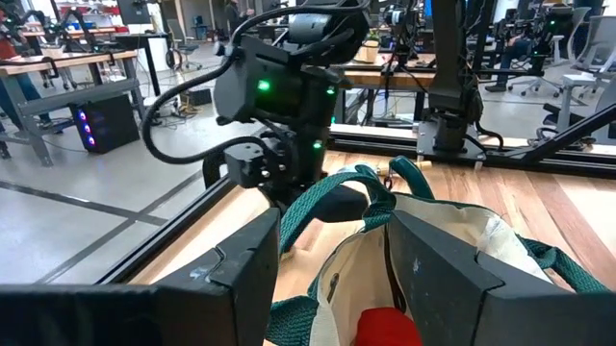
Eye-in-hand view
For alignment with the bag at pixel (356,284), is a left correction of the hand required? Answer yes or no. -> no
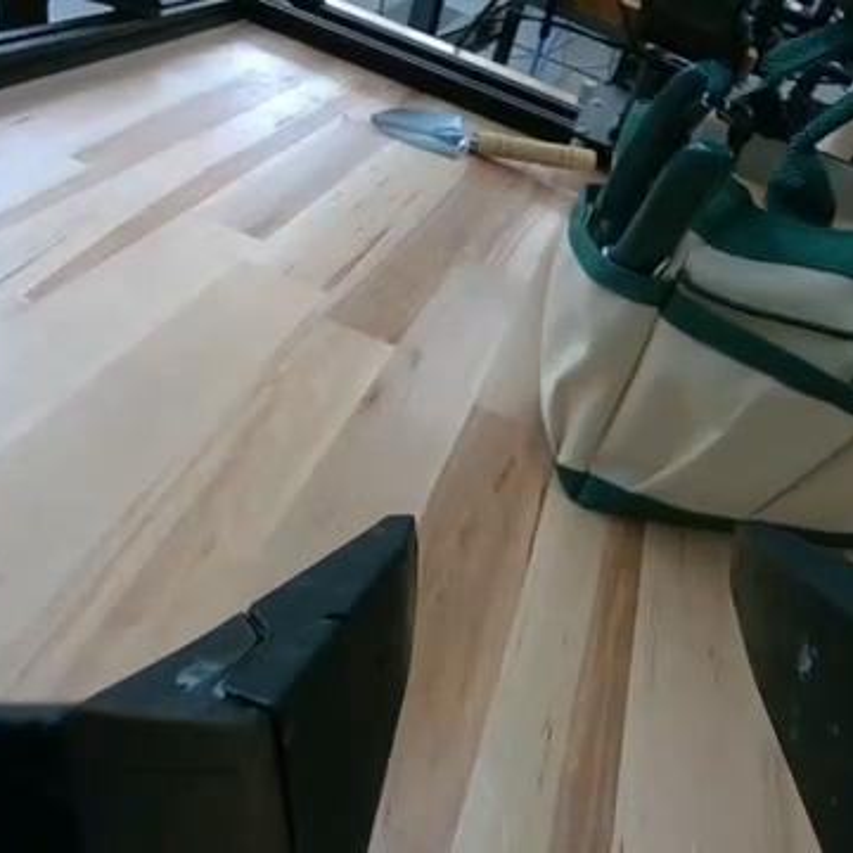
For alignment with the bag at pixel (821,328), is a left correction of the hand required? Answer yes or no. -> no
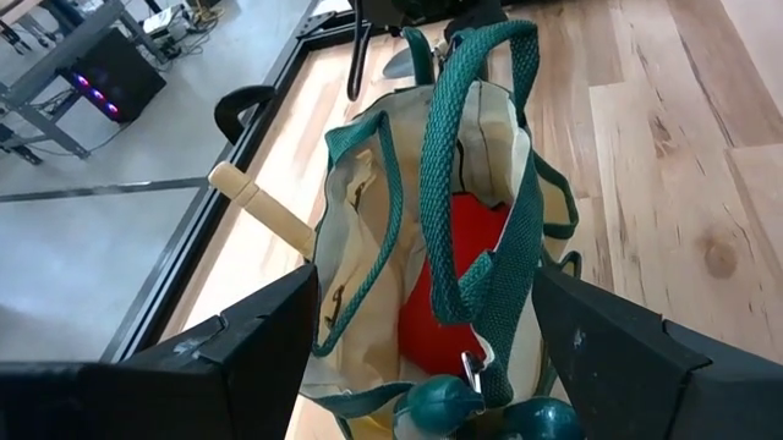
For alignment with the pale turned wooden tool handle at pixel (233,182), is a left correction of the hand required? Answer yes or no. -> yes
